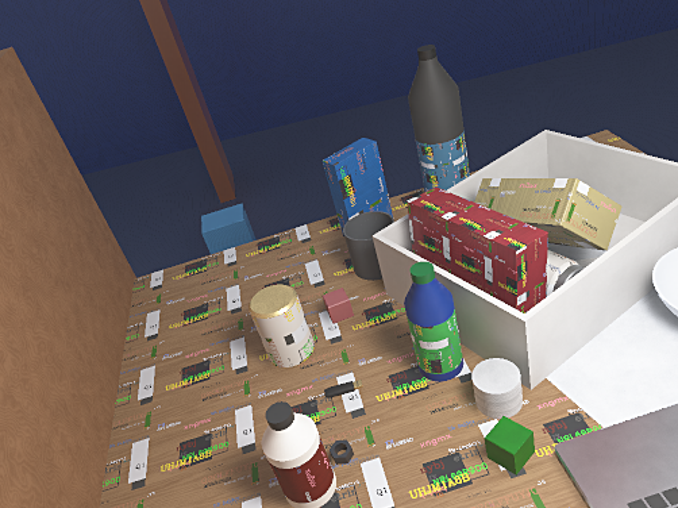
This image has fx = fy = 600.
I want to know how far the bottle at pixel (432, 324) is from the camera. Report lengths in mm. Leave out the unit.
769
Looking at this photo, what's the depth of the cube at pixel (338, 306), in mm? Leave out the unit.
960
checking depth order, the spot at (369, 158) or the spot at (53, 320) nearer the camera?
spot at (53, 320)
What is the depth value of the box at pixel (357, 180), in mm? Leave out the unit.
1104
